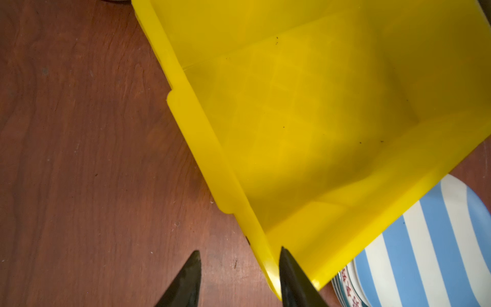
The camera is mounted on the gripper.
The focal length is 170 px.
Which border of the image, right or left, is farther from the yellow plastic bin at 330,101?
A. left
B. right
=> A
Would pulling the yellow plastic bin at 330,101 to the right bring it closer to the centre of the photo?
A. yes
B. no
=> B
